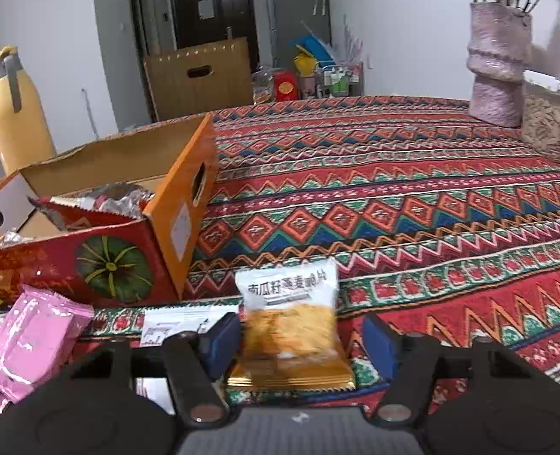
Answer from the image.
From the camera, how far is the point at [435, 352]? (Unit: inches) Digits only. 3.0
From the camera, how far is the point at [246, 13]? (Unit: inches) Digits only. 151.9
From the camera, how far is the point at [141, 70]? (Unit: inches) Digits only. 118.5
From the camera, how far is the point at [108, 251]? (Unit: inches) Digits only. 6.9
